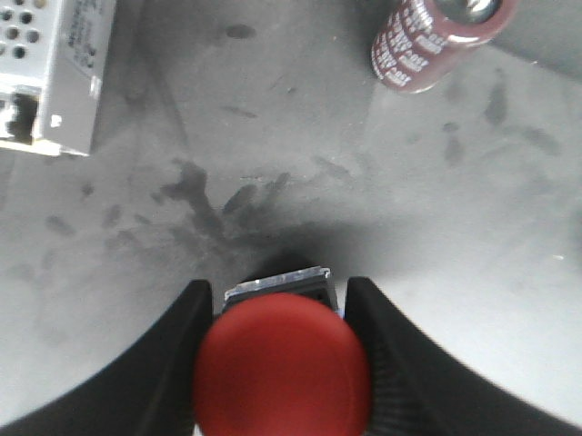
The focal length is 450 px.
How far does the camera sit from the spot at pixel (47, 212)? 0.192 metres
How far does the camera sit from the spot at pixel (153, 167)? 0.196 metres
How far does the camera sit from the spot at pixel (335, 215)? 0.197 metres
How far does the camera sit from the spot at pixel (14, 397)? 0.186 metres
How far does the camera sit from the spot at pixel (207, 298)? 0.106 metres
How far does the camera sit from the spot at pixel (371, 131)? 0.200 metres
